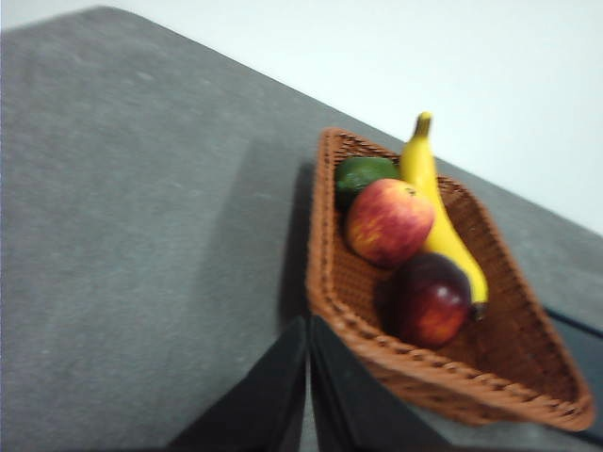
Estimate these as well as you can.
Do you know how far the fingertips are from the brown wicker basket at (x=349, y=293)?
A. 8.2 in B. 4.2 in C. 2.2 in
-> A
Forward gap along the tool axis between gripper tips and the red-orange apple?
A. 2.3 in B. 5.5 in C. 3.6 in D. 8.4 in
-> D
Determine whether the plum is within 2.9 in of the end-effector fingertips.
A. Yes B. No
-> B
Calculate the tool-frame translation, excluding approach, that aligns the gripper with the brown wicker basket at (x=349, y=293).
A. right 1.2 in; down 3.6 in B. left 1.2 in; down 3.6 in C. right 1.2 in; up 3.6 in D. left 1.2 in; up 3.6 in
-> A
